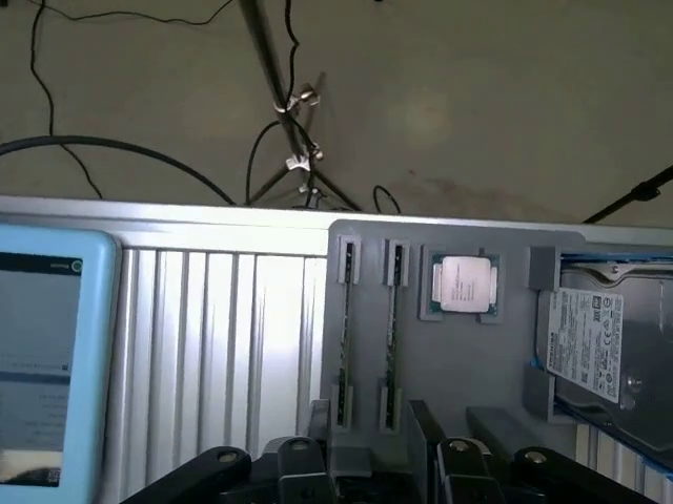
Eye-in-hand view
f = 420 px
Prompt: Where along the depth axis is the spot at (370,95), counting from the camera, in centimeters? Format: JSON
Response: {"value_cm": 119.4}

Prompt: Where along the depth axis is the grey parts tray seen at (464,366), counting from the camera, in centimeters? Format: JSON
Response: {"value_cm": 32.8}

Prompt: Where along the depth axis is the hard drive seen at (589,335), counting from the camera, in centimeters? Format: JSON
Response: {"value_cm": 25.9}

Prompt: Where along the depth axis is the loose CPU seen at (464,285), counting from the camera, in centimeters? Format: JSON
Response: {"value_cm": 31.4}

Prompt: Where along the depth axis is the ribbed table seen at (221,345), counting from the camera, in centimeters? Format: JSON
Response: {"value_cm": 33.0}

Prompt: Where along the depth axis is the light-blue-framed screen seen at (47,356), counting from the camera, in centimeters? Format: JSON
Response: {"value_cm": 29.6}

